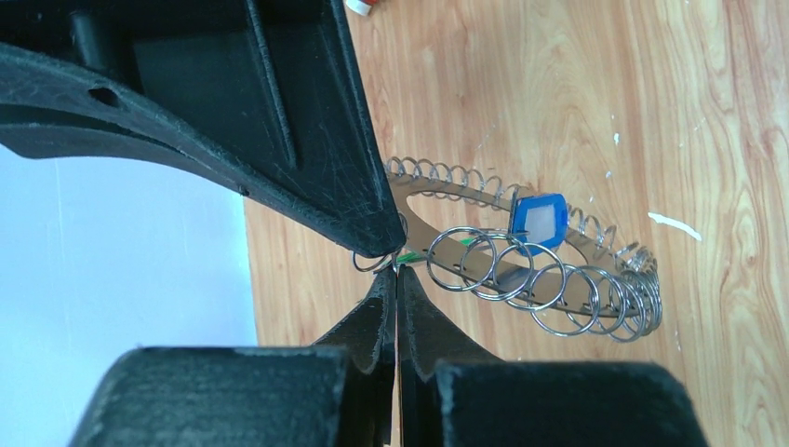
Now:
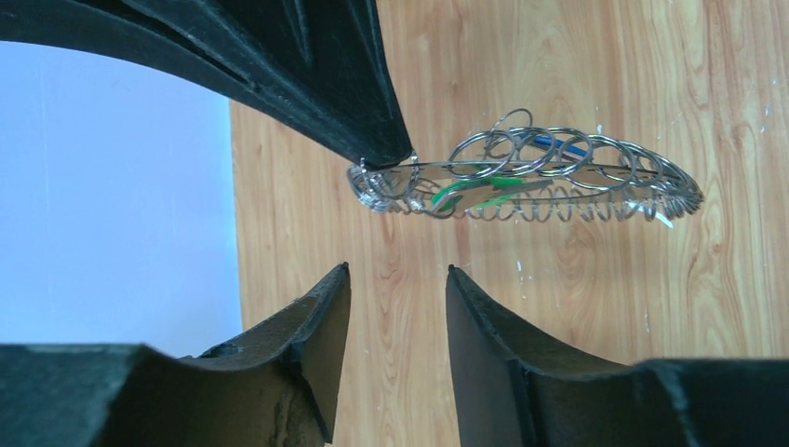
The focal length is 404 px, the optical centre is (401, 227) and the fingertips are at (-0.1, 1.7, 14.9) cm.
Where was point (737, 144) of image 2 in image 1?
[768, 150]
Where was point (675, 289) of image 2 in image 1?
[706, 305]
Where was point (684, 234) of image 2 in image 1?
[714, 246]
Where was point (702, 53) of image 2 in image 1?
[724, 55]
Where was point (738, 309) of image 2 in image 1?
[778, 325]
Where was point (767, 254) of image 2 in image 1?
out of view
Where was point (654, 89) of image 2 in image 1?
[673, 94]
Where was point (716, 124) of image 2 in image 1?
[744, 129]
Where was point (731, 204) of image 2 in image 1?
[764, 213]
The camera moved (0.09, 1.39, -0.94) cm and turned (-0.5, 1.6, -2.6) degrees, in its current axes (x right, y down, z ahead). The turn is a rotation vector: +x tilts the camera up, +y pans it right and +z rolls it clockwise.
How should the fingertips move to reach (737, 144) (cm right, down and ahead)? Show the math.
Same point in image 1: (768, 150)
Lens distortion: small
With the camera's turn undone = (768, 150) rotated by (0.5, -1.6, 2.6) degrees = (752, 164)
Parallax in y = 164 - 144 = 20 px
Pixels from centre = 164 - 227 = -63 px
Depth = (focal length * move down - pixels from centre * move ahead) / parallax = (404 * 1.39 - (-63) * (-0.94)) / 20 = (561.56 - 59.22) / 20 = 502.34 / 20 = 25.1 cm
Right of the camera ≈ 21.2 cm
Down from the camera ≈ -5.2 cm
From the fingertips = (right, down, depth) - fingertips = (21.2, -5.2, 25.1) - (-0.1, 1.7, 14.9) = (21.3, -6.9, 10.2) cm
Between the fingers? no
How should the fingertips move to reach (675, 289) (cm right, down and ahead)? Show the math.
Same point in image 1: (706, 305)
Lens distortion: small
With the camera's turn undone = (706, 305) rotated by (0.5, -1.6, 2.6) degrees = (684, 313)
Parallax in y = 313 - 289 = 24 px
Pixels from centre = 313 - 227 = 86 px
Depth = (focal length * move down - pixels from centre * move ahead) / parallax = (404 * 1.39 - 86 * (-0.94)) / 24 = (561.56 - (-80.84)) / 24 = 642.4 / 24 = 26.8 cm
Right of the camera ≈ 18.4 cm
Down from the camera ≈ 4.1 cm
From the fingertips = (right, down, depth) - fingertips = (18.4, 4.1, 26.8) - (-0.1, 1.7, 14.9) = (18.5, 2.4, 11.9) cm
Between the fingers? no
